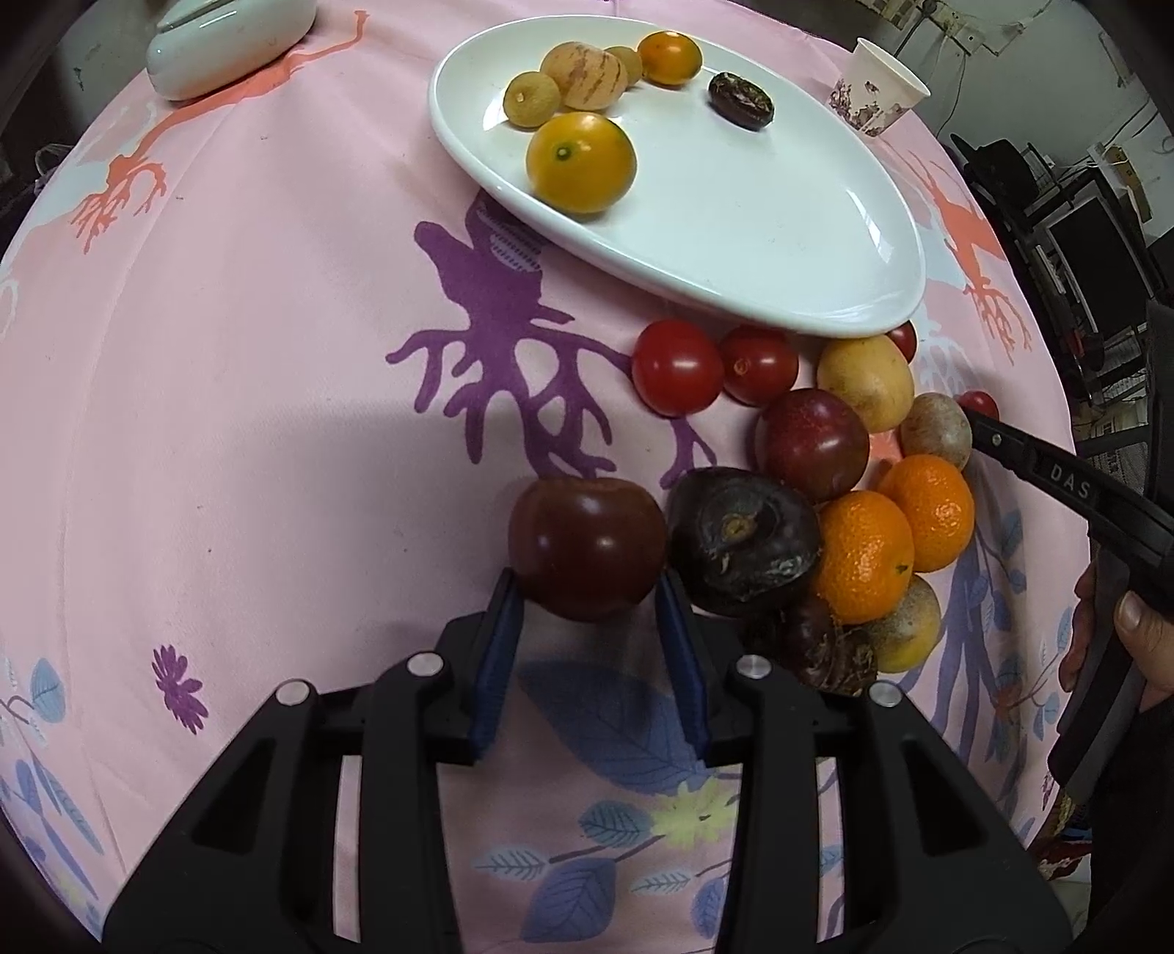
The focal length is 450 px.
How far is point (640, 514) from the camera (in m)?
0.106
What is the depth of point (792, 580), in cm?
10.7
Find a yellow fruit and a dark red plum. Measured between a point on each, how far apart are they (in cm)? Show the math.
Yellow fruit: at (866, 382), depth ≈ 14.6 cm
Dark red plum: at (587, 545), depth ≈ 10.1 cm
Difference in the image plane ≈ 11.7 cm
Depth difference = 14.6 − 10.1 = 4.5 cm
Total distance = √(difference in the image plane² + depth difference²) = √(11.7² + 4.5²) = 12.5 cm
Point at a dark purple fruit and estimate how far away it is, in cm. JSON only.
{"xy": [742, 539], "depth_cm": 11.6}
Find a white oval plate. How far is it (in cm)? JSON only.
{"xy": [771, 219], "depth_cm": 18.1}
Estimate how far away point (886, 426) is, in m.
0.153
